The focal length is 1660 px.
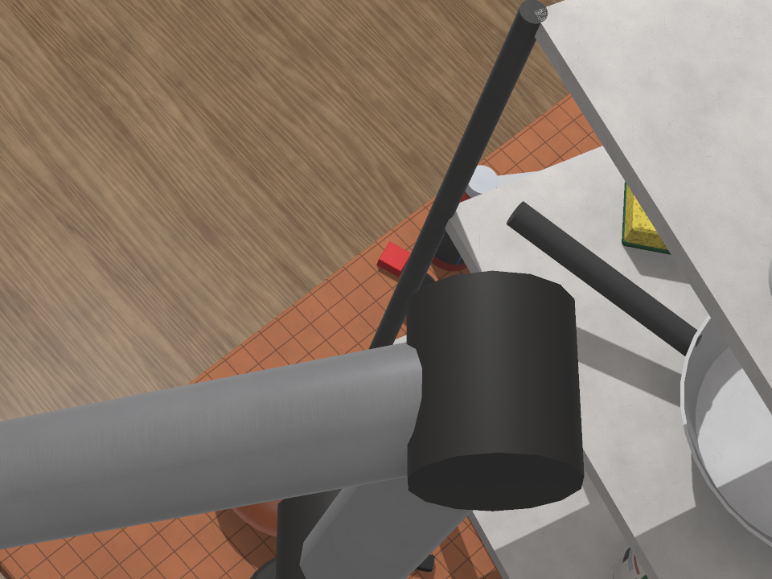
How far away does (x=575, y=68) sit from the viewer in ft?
3.513

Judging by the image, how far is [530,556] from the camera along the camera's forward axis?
4.954 feet

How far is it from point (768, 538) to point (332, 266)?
1.403 metres

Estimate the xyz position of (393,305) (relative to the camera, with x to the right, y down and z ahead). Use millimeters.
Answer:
(7, 14, 1478)

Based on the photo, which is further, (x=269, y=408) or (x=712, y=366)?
(x=712, y=366)

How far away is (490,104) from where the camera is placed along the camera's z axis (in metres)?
1.172

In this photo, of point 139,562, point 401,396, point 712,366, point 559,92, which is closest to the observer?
point 401,396

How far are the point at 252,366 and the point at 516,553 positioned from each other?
0.985 ft

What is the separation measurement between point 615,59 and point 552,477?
0.302 metres

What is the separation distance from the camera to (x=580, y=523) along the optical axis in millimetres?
1533

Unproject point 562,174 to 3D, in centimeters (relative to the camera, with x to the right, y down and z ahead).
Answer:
(14.5, -9.4, 136.4)

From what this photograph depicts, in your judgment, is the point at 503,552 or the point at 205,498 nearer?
the point at 205,498

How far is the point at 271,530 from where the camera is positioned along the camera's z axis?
4.817 ft

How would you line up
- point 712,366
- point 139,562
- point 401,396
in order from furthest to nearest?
point 139,562
point 712,366
point 401,396

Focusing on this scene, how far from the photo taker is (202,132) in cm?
262.6

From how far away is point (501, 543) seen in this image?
1.511 meters

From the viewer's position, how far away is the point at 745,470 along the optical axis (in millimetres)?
1274

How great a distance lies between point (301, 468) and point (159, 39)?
72.28 inches

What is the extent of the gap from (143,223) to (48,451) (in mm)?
1585

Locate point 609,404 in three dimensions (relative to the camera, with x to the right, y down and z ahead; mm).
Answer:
(172, 88, 1282)

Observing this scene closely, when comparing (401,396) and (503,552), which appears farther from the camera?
(503,552)

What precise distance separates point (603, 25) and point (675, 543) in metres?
0.400

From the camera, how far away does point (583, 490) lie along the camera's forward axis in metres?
1.548
